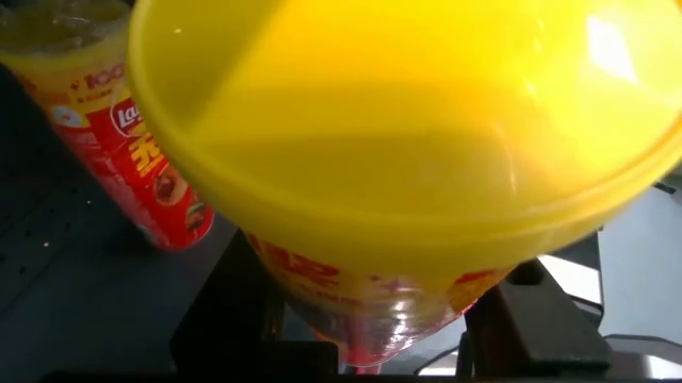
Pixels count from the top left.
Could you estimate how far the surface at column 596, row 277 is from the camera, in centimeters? 31.9 cm
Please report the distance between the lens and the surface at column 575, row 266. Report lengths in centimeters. 32.2 cm
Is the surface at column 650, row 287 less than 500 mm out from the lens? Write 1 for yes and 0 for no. 1
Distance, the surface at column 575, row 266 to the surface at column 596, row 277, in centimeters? 2.0 cm
